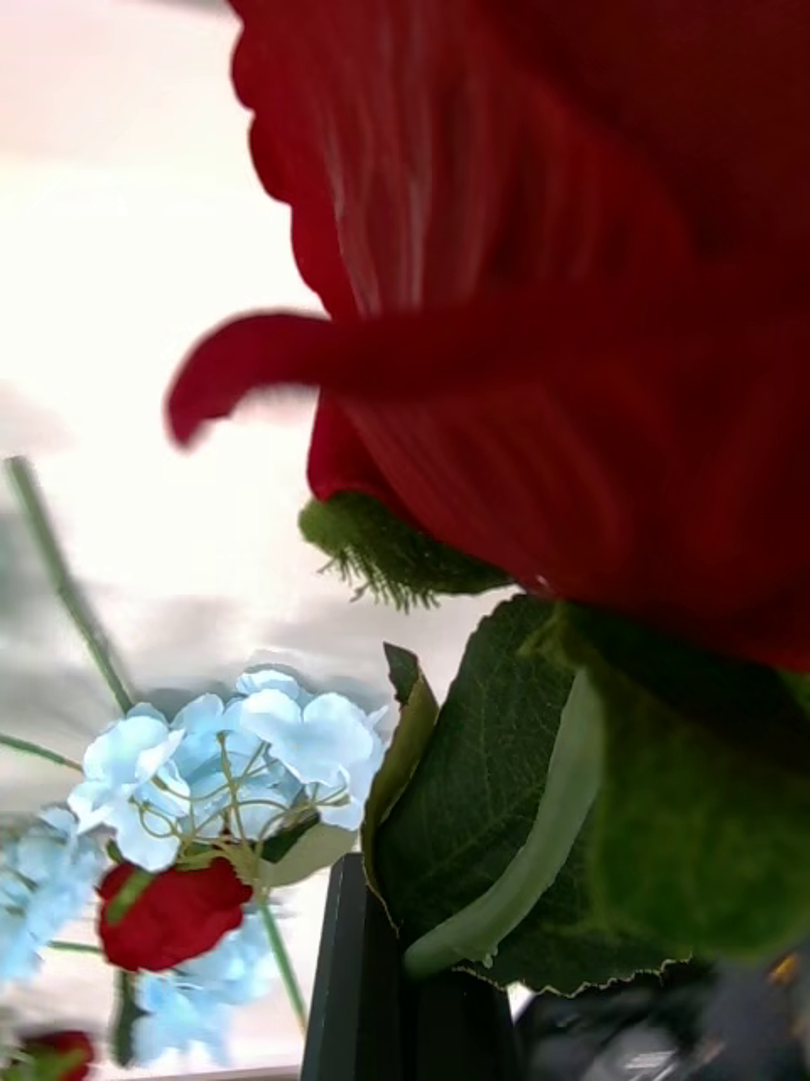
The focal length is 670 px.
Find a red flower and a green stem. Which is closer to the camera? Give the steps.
Red flower: pixel (172, 918), depth ~ 35.4 cm
Green stem: pixel (68, 586), depth ~ 29.6 cm
Compare the depths: 29.6 < 35.4
Closer to the camera: green stem
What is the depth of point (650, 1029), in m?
2.443
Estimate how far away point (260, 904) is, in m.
0.480
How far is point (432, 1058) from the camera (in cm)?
7.5
